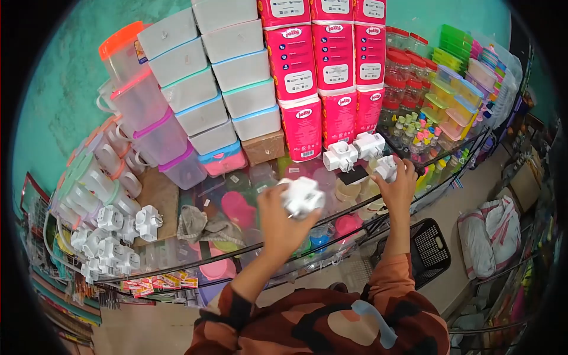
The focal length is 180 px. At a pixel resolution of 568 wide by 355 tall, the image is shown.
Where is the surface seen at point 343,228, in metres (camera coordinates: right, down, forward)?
(0.216, 0.189, 0.723)

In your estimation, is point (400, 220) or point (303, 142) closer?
point (400, 220)

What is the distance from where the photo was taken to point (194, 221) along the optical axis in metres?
0.369

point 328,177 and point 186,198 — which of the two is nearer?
point 328,177

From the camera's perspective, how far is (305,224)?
0.995 ft

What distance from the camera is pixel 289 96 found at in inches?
14.70

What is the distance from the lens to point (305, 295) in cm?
35.1

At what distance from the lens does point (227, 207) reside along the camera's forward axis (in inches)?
19.77

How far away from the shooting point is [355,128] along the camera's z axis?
496 mm

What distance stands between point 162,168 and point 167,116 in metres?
0.148

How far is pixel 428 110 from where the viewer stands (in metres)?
0.551

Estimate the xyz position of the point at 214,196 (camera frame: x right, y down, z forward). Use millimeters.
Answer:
(-264, 48, 580)

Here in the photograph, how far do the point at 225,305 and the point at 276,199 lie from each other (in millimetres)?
224

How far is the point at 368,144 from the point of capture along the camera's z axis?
457 millimetres

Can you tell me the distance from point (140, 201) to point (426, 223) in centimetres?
165.6

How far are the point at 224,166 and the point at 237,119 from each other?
0.131 meters

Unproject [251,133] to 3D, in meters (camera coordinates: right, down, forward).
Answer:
(-0.096, -0.120, 0.423)

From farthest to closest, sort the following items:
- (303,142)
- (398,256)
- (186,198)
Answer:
(186,198) > (303,142) > (398,256)

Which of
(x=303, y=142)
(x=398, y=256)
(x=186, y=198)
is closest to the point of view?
(x=398, y=256)

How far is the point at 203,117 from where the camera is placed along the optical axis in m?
0.344

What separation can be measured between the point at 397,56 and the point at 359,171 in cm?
41.8

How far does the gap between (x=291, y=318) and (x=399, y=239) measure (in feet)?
0.875

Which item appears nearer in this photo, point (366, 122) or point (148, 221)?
point (148, 221)
